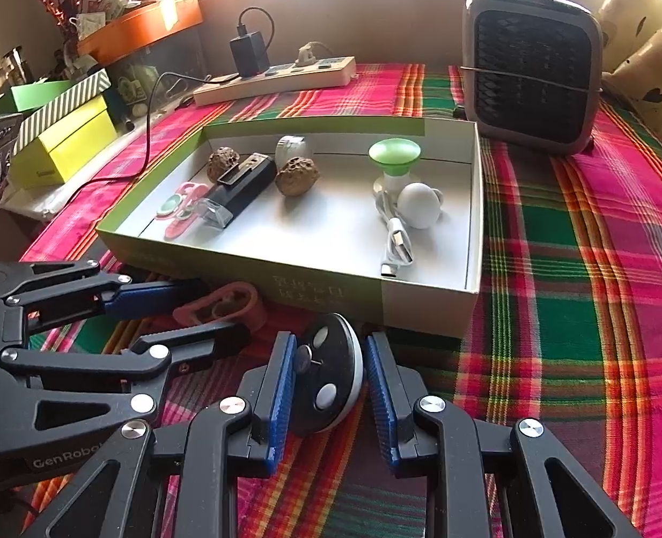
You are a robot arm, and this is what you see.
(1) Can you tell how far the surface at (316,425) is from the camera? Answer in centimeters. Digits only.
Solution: 10.5
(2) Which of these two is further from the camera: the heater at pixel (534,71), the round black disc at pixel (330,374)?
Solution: heater
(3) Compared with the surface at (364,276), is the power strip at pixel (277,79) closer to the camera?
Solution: No.
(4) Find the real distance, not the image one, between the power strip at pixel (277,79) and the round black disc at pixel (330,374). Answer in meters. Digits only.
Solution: 0.423
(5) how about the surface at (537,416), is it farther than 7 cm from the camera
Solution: Yes.
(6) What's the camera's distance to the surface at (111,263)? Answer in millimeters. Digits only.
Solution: 220
